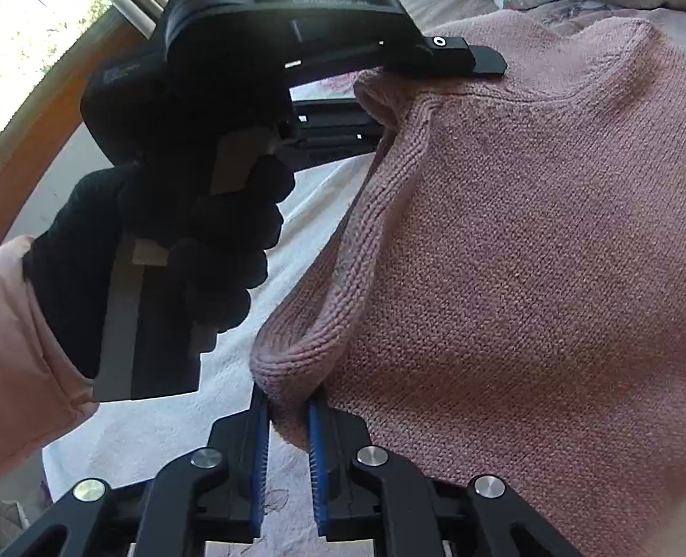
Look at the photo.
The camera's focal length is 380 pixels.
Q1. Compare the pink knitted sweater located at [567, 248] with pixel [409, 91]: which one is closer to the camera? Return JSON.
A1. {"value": "pink knitted sweater located at [567, 248]"}

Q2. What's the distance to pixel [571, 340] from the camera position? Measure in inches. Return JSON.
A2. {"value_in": 4.4}

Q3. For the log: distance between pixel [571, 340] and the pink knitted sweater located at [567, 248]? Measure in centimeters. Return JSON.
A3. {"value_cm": 3.4}

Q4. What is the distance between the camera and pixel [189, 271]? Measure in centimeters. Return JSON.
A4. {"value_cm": 13.3}

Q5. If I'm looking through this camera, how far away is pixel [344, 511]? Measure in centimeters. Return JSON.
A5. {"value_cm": 6.7}

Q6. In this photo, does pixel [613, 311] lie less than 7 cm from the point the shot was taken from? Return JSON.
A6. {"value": false}

